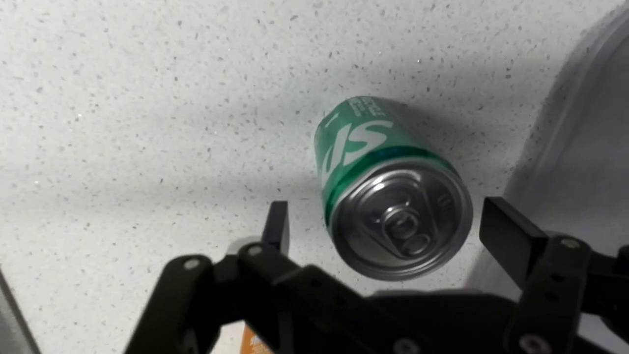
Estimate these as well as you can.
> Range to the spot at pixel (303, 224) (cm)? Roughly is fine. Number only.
26
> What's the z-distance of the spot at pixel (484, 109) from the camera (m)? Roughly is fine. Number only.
0.23
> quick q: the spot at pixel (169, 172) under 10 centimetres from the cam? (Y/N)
N
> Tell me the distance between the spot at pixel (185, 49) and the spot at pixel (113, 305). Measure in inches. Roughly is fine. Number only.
8
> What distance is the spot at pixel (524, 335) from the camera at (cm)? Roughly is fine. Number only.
7
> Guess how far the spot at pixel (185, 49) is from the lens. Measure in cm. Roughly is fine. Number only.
21
